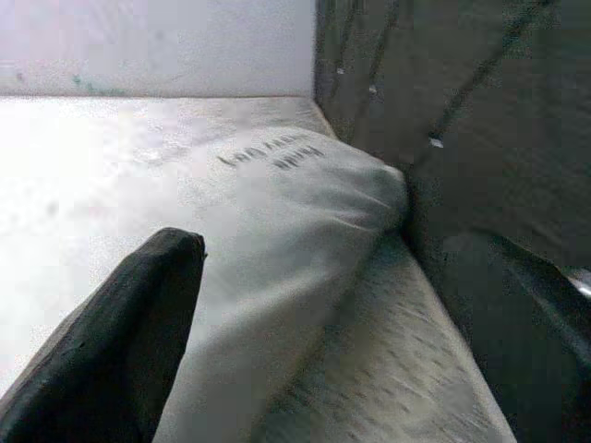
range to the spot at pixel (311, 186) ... 39.8 centimetres
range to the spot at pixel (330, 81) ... 102.8 centimetres
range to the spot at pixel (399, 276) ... 47.9 centimetres
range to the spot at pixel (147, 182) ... 36.6 centimetres
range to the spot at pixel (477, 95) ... 37.1 centimetres
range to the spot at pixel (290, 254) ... 32.2 centimetres
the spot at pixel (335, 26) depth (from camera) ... 93.6 centimetres
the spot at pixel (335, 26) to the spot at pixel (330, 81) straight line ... 14.0 centimetres
